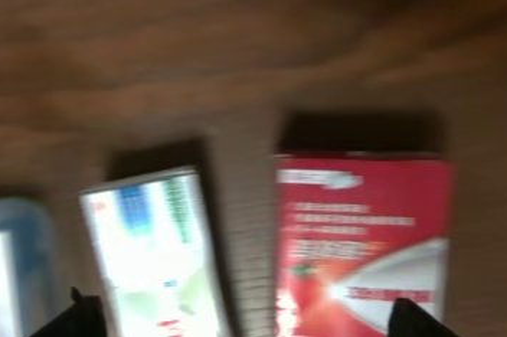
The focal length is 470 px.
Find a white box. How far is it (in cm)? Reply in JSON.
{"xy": [162, 288], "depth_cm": 21.5}
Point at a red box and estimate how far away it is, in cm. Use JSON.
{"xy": [362, 248], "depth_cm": 19.8}
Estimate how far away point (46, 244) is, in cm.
24.4
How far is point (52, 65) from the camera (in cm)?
22.8
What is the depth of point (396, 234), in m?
0.20
